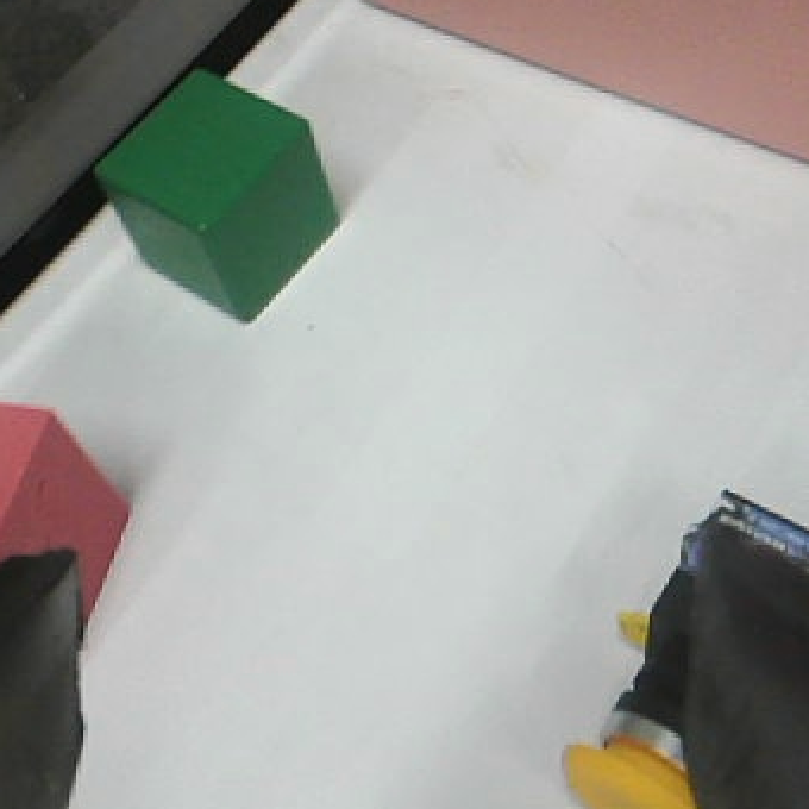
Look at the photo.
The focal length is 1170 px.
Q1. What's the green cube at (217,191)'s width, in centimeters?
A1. 6.2 centimeters.

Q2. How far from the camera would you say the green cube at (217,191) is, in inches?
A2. 12.7 inches.

